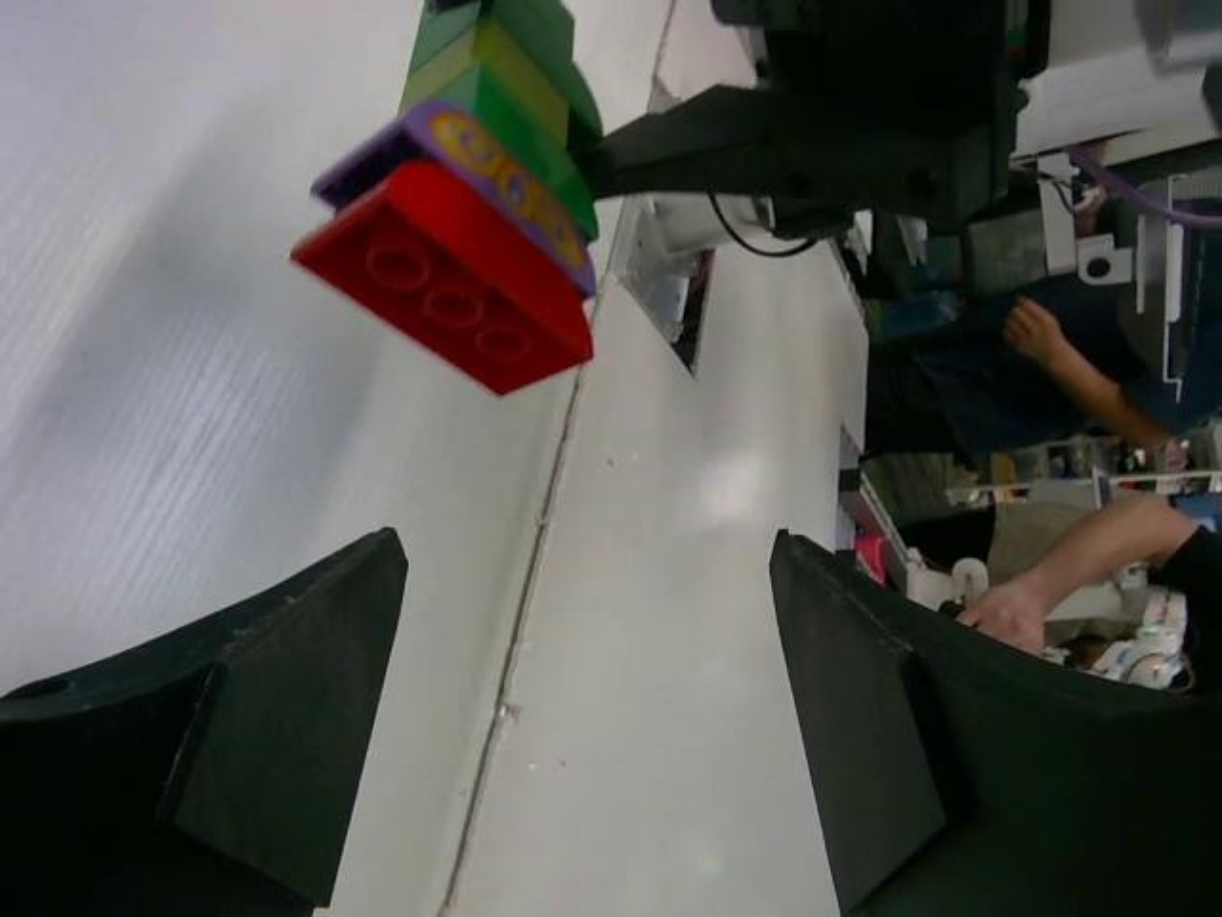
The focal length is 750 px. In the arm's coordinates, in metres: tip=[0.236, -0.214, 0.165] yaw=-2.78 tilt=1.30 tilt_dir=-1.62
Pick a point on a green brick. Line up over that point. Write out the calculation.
Green brick: at (478, 90)
Where the gripper would land: (167, 581)
Error right in the image ≈ -0.015 m (as if seen from straight overhead; perspective puts the point's pixel right of the landing spot)
Error up in the image ≈ 0.105 m
Image right, in the arm's axes = (cos(yaw), sin(yaw)) = (cos(-2.78), sin(-2.78)) = (-0.935, -0.354)
Image up, in the arm's axes = (-sin(yaw), cos(yaw)) = (0.354, -0.935)
Move = error right × image right + error up × image up = -0.015 × (-0.935, -0.354) + 0.105 × (0.354, -0.935) = (0.051, -0.093) m
Goal = tip + move = (0.236, -0.214) + (0.051, -0.093) = (0.287, -0.307) m
Length of the move = √(0.051² + (-0.093)²) = 0.106 m
Lined up before the move (within 0.02 m)? 0.106 ≥ 0.02, so no
